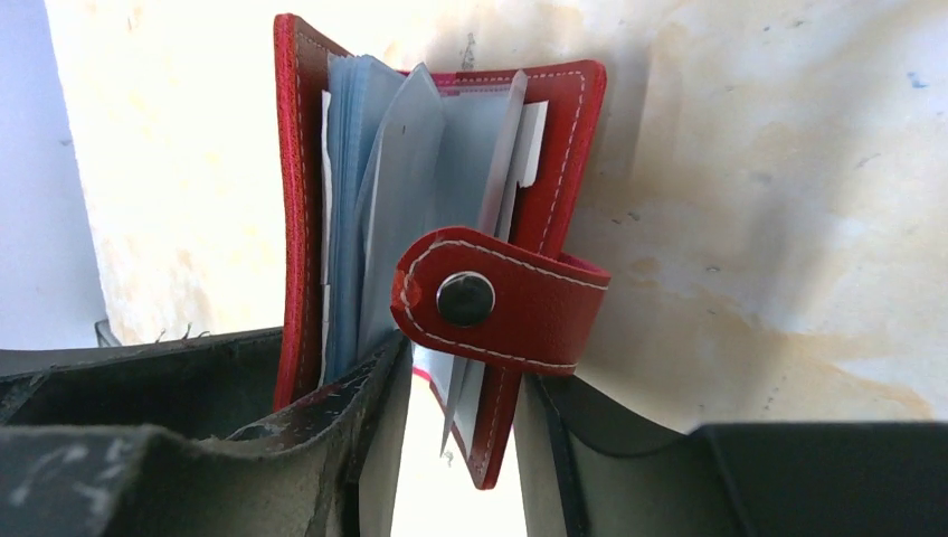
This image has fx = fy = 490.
In the image, the sideways direction away from the card holder located at 548,285 for the gripper is left.
The move from the shiny metal snap located at 465,291 to the card holder located at 548,285 in camera left/right, up/down and forward/back is 1.6 centimetres to the right, 0.1 centimetres up and 0.3 centimetres forward.
